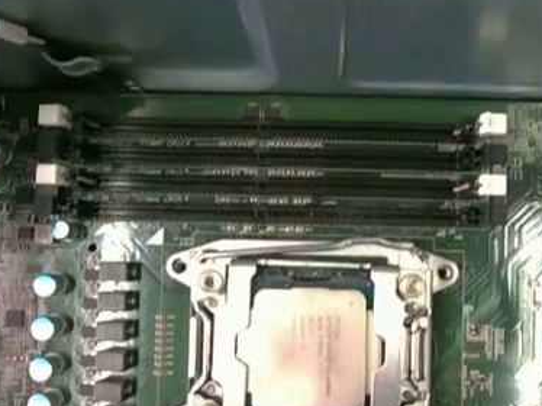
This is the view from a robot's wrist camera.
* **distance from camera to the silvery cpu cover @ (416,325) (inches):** 8
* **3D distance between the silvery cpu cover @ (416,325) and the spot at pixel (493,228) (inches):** 2
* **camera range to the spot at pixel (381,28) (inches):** 6
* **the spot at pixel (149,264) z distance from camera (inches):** 8
